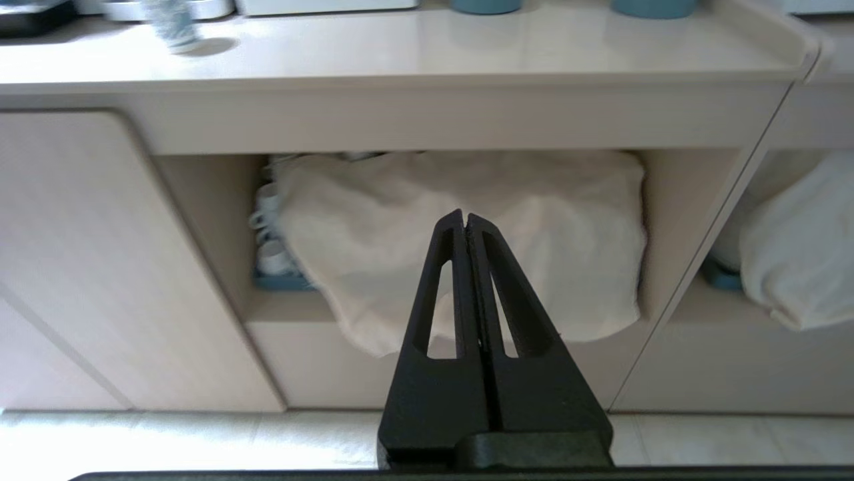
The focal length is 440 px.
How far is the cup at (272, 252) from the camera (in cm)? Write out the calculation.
Physical span ≈ 7.2 cm
Edges: (270, 240), (278, 275)
Span in pixels = √((278 − 270)² + (275 − 240)²) = 36 px
Distance from the camera = focal length × physical span / span in pixels = 440 × 7.2 / 36 = 88.0 cm
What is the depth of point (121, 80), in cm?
51.2
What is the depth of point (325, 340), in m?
0.892
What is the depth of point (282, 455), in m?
1.054
